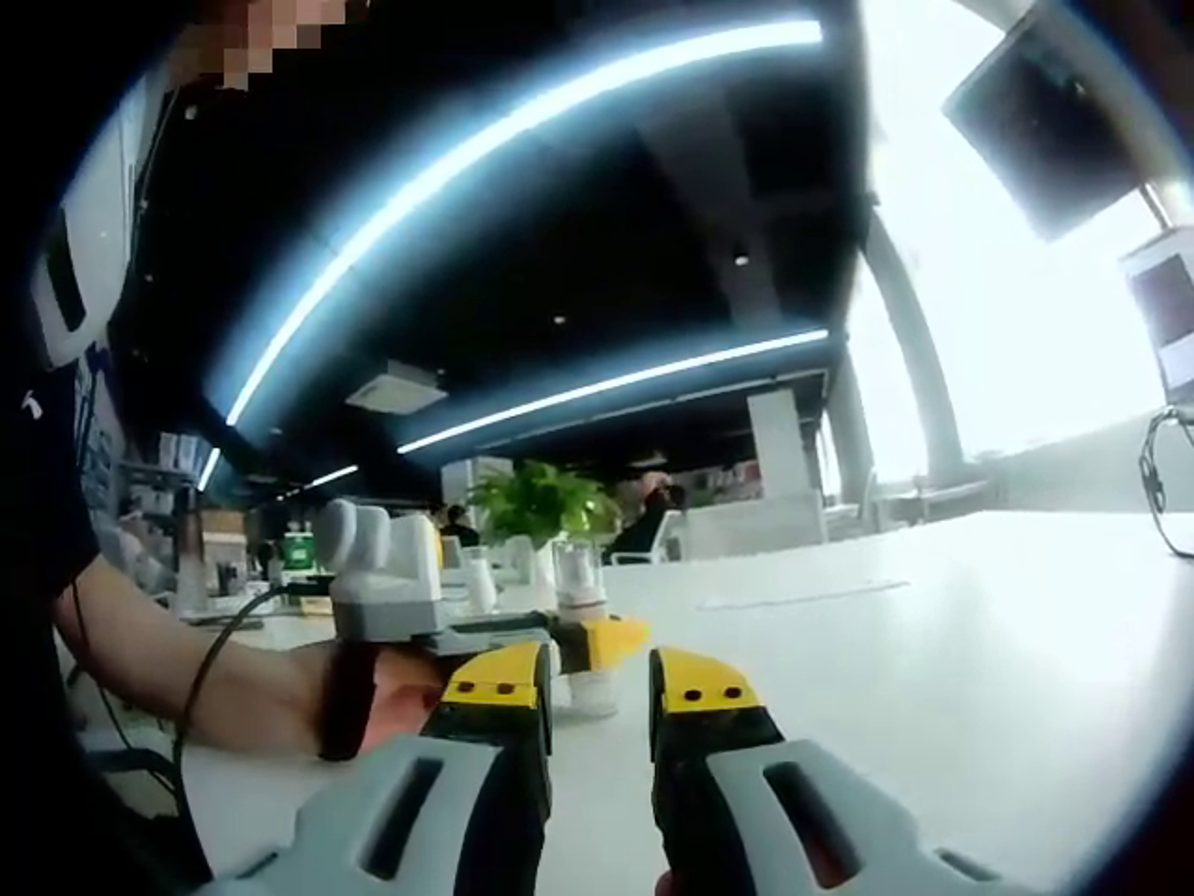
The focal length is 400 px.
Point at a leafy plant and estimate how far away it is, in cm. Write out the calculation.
Location: (541, 503)
Edges: (483, 515), (603, 489)
Size in pixels = √((603 − 483)² + (515 − 489)²) = 123 px
Physical size ≈ 30.9 cm
Distance from the camera = focal length × physical size ÷ size in pixels = 400 × 30.9 ÷ 123 = 100.5 cm
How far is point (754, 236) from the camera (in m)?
2.372
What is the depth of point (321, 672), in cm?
13.7
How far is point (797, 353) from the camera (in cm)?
406.1
